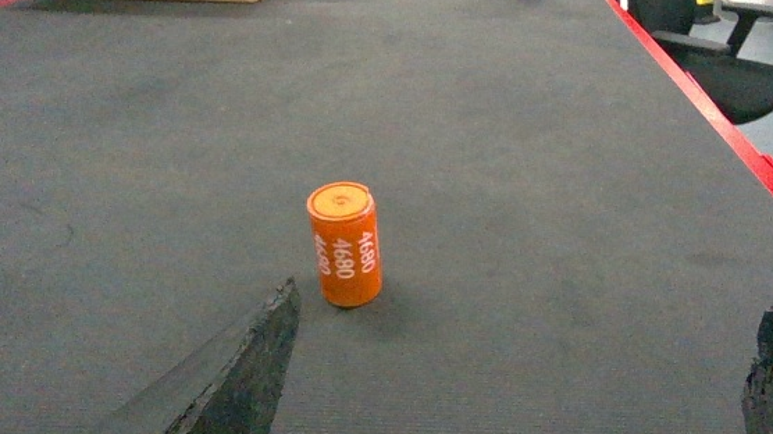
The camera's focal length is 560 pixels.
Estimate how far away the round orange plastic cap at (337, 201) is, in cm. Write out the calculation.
Actual span ≈ 4.3 cm
Endpoints: (307, 201), (371, 201)
Apparent span = 371 - 307 = 64 px
Depth = focal length · actual span / apparent span = 560 · 4.3 / 64 = 37.6 cm
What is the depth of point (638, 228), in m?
0.500
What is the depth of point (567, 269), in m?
0.450
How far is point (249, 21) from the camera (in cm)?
105.0
